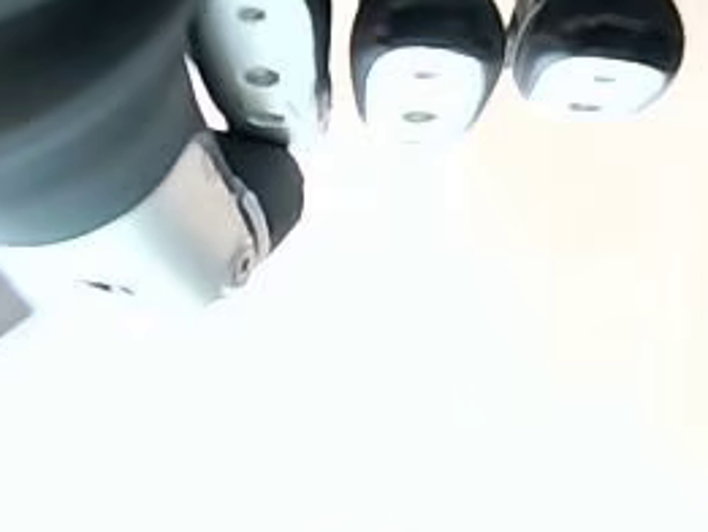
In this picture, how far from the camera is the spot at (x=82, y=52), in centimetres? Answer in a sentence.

The z-distance from the camera to the spot at (x=82, y=52) is 6.3 centimetres.

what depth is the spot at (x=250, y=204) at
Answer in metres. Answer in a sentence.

The range from the camera to the spot at (x=250, y=204) is 0.121 metres.

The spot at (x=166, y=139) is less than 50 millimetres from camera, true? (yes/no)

No.

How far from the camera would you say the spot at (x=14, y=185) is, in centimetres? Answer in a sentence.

The camera is separated from the spot at (x=14, y=185) by 7.2 centimetres.

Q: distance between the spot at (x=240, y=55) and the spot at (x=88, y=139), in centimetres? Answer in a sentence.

A straight line from the spot at (x=240, y=55) to the spot at (x=88, y=139) would be 5.5 centimetres long.

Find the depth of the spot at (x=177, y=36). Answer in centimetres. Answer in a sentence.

The spot at (x=177, y=36) lies at roughly 7.3 centimetres from the camera.

